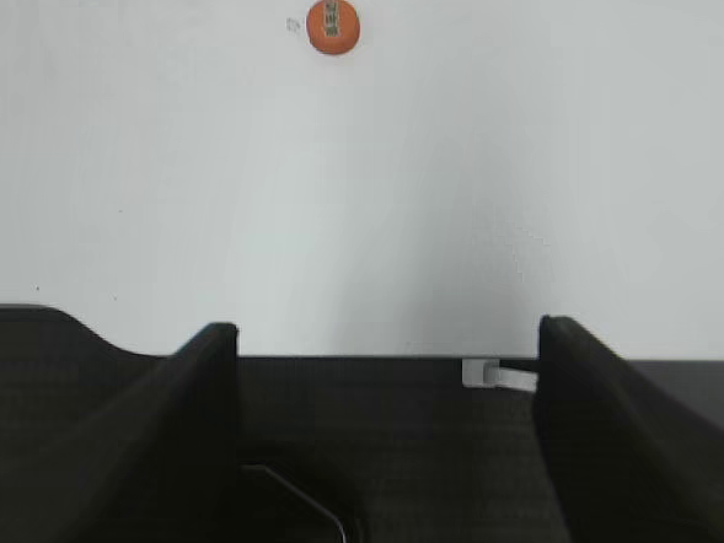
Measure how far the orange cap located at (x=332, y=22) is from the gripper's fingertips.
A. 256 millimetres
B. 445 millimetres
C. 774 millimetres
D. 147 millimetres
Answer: A
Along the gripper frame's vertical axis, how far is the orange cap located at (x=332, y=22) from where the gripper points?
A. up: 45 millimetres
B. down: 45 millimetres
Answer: A
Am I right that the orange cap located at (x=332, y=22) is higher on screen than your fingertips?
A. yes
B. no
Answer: A
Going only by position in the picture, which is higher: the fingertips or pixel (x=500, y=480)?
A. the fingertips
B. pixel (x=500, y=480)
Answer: A
